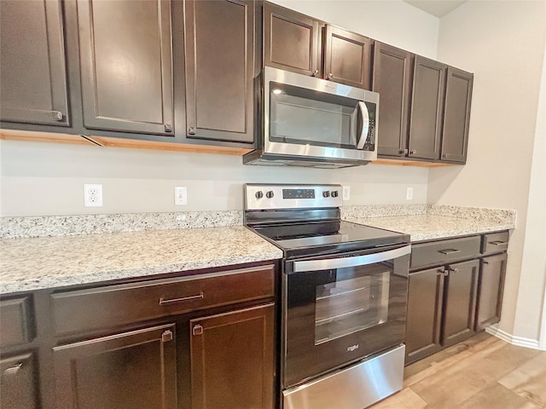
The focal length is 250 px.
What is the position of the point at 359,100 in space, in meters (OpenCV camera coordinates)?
(0.52, -0.63, 1.54)

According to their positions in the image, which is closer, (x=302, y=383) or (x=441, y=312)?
(x=302, y=383)

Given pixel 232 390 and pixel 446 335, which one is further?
pixel 446 335

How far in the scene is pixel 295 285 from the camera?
116 cm

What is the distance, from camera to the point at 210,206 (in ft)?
5.43

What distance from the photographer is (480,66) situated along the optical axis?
2.14 m

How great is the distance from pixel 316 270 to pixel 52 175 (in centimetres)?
142

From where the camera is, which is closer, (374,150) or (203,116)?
(203,116)

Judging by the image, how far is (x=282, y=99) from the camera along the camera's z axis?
137 centimetres

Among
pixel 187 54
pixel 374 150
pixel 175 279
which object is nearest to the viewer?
pixel 175 279

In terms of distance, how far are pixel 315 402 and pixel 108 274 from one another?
1144mm

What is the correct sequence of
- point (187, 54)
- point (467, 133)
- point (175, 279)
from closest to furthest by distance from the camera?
point (175, 279), point (187, 54), point (467, 133)

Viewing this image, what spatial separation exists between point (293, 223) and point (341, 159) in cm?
53

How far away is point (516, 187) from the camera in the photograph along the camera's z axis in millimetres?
1936

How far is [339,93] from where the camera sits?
1.47 meters

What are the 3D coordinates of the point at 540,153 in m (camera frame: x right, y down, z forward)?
(1.92, -0.37, 1.83)

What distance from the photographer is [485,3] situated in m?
2.08

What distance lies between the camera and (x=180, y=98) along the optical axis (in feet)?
4.08

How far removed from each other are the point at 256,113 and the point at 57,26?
2.91ft

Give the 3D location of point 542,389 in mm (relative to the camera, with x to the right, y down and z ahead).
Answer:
(1627, 1122, 1536)

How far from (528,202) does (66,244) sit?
292 cm

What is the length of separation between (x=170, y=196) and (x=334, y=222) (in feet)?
3.75

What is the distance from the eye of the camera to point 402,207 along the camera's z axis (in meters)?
2.38
